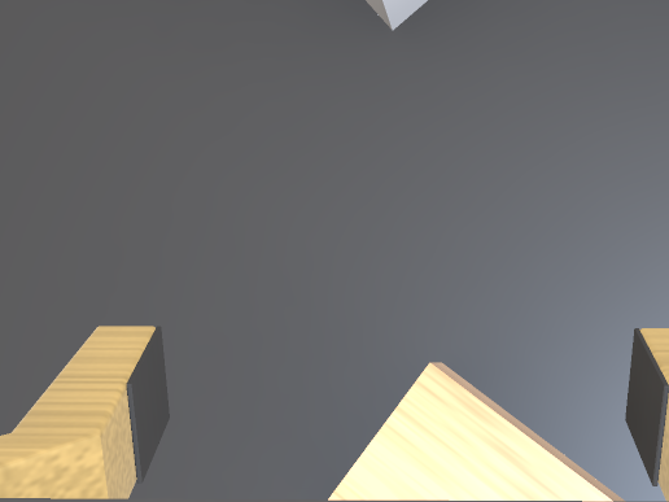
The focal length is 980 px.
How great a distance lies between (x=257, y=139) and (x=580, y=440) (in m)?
0.077

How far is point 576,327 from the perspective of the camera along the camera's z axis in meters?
0.163

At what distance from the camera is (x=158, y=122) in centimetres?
18.0

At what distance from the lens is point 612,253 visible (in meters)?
0.163

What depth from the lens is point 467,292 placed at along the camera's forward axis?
16.7cm

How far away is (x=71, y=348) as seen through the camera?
17.8 centimetres

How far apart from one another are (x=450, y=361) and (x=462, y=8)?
2.46 inches

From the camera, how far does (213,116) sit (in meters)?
0.179

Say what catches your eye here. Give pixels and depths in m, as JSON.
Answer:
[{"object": "block", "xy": [462, 452], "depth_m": 0.137}]

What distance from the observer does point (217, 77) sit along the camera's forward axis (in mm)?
179

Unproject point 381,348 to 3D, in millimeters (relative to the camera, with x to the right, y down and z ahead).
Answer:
(8, 17, 168)

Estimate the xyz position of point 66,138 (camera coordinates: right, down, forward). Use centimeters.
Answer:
(-4.9, -2.1, 18.3)

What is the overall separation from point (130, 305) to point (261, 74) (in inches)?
1.88

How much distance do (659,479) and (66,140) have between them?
11.9cm

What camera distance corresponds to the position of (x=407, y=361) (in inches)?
6.58
